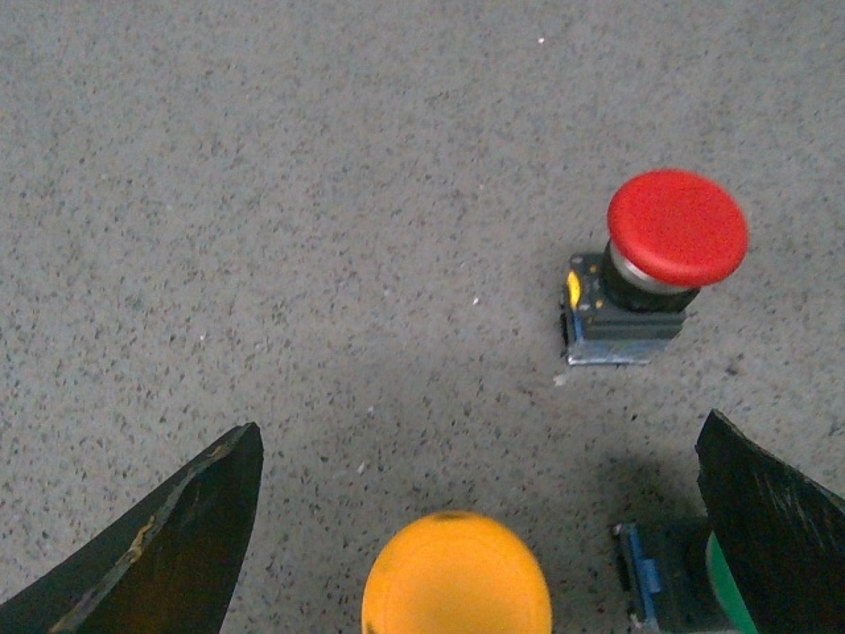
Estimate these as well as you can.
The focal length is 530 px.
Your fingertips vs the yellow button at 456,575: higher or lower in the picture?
higher
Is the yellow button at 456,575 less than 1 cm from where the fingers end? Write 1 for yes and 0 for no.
0
